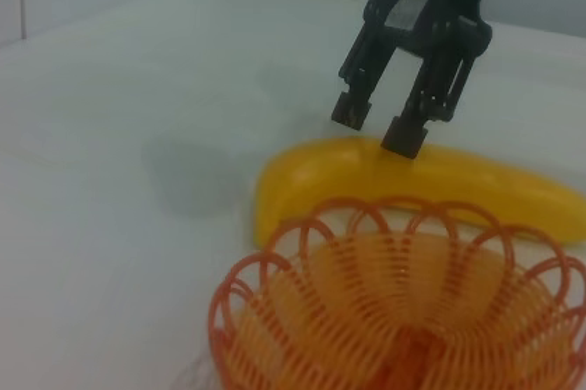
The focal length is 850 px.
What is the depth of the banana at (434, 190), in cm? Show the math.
Physical size ≈ 17.6 cm
Edges: (253, 190), (575, 190)
Apparent size = 575 - 253 = 322 px
Depth = focal length · physical size / apparent size = 850 · 17.6 / 322 = 46.5 cm
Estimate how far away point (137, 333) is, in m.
0.365
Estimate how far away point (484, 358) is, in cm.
34.3
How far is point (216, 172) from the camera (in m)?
0.518
